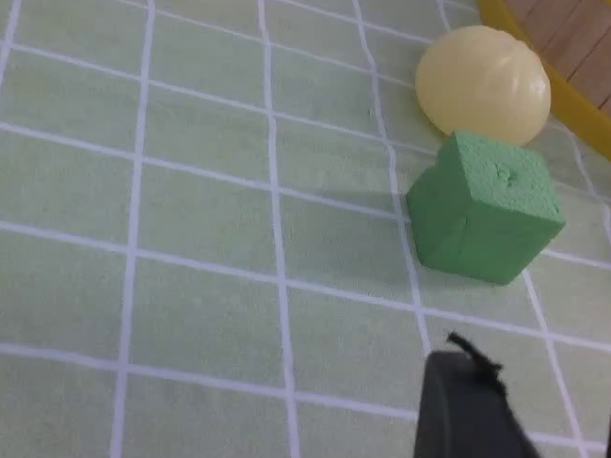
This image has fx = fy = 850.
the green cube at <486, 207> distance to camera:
26.0 cm.
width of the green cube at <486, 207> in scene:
5.1 cm.
